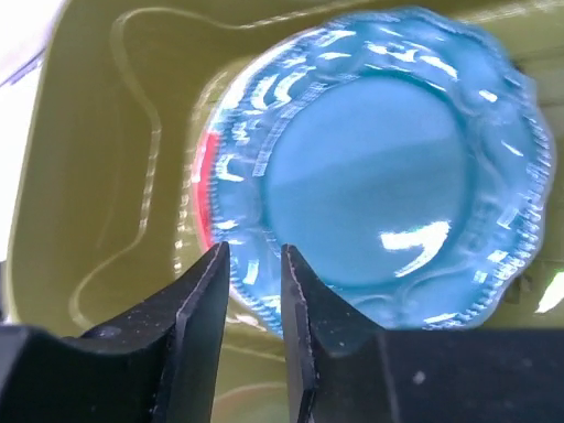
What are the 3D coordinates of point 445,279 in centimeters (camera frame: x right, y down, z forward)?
(8.6, 3.6, 22.9)

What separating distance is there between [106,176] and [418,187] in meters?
0.23

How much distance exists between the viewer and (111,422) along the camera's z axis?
0.180ft

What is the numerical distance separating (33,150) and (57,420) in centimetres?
29.7

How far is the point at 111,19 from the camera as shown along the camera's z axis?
319 millimetres

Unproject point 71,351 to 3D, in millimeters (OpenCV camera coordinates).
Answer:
(-20, 14, 41)

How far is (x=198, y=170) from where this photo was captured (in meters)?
0.35

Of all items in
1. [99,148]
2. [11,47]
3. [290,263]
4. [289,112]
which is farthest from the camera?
[11,47]

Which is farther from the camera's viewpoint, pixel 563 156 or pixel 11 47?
pixel 11 47

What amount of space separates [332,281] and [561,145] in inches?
6.19

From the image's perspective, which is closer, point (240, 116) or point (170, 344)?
point (170, 344)

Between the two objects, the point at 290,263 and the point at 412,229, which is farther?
the point at 412,229

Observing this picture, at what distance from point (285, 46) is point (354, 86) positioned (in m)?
0.06

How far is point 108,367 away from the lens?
4.6 centimetres

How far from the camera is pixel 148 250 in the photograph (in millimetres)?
365

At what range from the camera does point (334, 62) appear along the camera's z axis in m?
0.28

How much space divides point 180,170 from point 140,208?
0.06m

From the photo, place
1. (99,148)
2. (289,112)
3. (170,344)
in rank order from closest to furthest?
1. (170,344)
2. (289,112)
3. (99,148)

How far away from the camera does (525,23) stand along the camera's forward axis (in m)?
0.28

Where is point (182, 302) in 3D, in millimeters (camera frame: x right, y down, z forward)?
(-21, 19, 92)

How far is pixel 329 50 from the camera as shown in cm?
27.9

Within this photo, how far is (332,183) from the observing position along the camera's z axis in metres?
0.28

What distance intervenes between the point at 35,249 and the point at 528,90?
316mm
